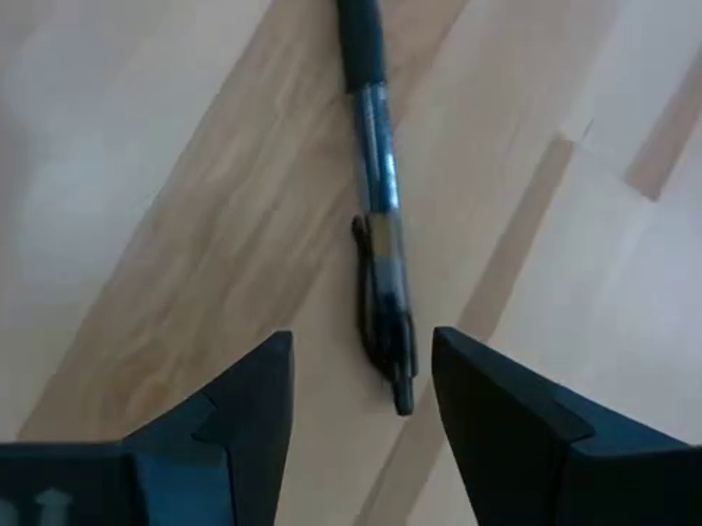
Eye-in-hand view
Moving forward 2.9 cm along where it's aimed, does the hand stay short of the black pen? Nope
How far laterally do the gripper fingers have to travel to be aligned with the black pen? Right by 0.8 cm
